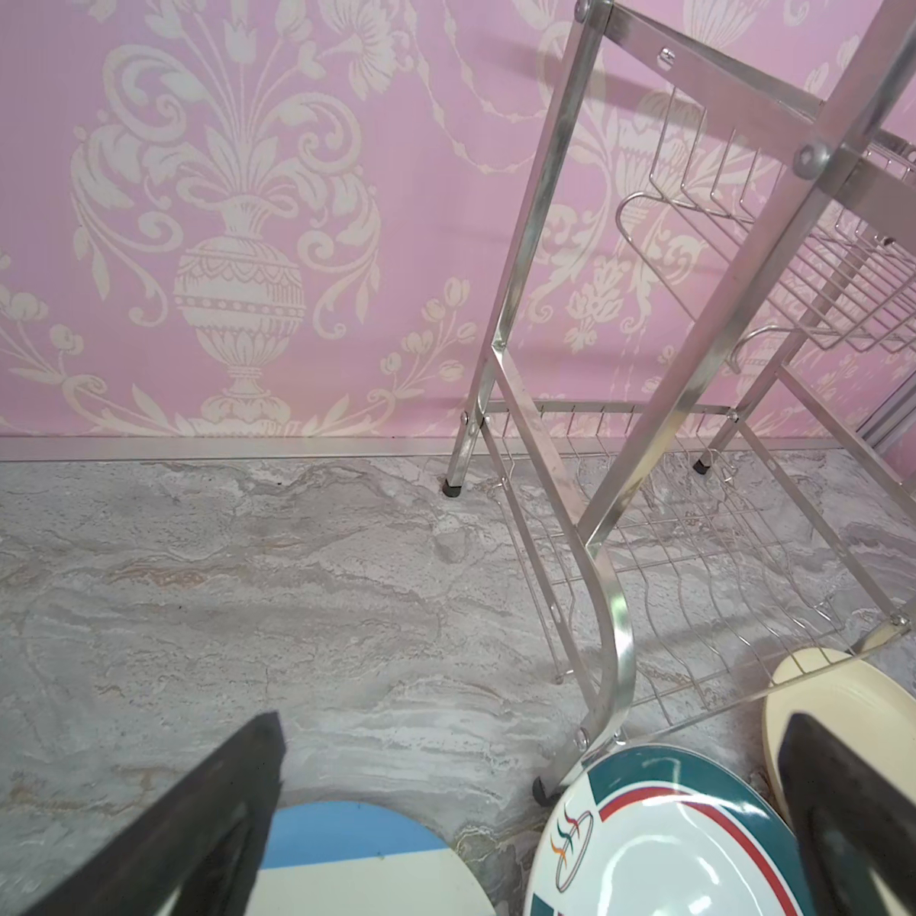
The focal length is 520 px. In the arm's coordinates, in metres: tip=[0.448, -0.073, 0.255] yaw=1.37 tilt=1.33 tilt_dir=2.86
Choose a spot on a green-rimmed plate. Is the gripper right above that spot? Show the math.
Green-rimmed plate: pixel (660, 837)
Spot straight below the gripper: below the picture
Gap right in the picture: about 0.171 m
Gap up in the picture: about 0.054 m
Picture right, in the arm's axes = (cos(yaw), sin(yaw)) = (cos(1.37), sin(1.37)) = (0.199, 0.980)
Picture up, in the arm's axes = (-sin(yaw), cos(yaw)) = (-0.980, 0.199)
Move = gap right * picture right + gap up * picture up = 0.171 * (0.199, 0.980) + 0.054 * (-0.980, 0.199) = (-0.019, 0.178) m
New position = tip + move = (0.448, -0.073) + (-0.019, 0.178) = (0.429, 0.105) m
Length of the move = sqrt((-0.019)^2 + 0.178^2) = 0.179 m
Lined up (within 0.02 m)? 0.179 >= 0.02, so no
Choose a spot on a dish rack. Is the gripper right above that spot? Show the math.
Dish rack: pixel (675, 558)
Spot straight below the gripper: below the picture
Gap right in the picture: about 0.236 m
Gap up in the picture: about 0.271 m
Picture right, in the arm's axes = (cos(yaw), sin(yaw)) = (cos(1.37), sin(1.37)) = (0.199, 0.980)
Picture up, in the arm's axes = (-sin(yaw), cos(yaw)) = (-0.980, 0.199)
Move = gap right * picture right + gap up * picture up = 0.236 * (0.199, 0.980) + 0.271 * (-0.980, 0.199) = (-0.219, 0.285) m
New position = tip + move = (0.448, -0.073) + (-0.219, 0.285) = (0.229, 0.212) m
Length of the move = sqrt((-0.219)^2 + 0.285^2) = 0.359 m
Lined up (within 0.02 m)? 0.359 >= 0.02, so no
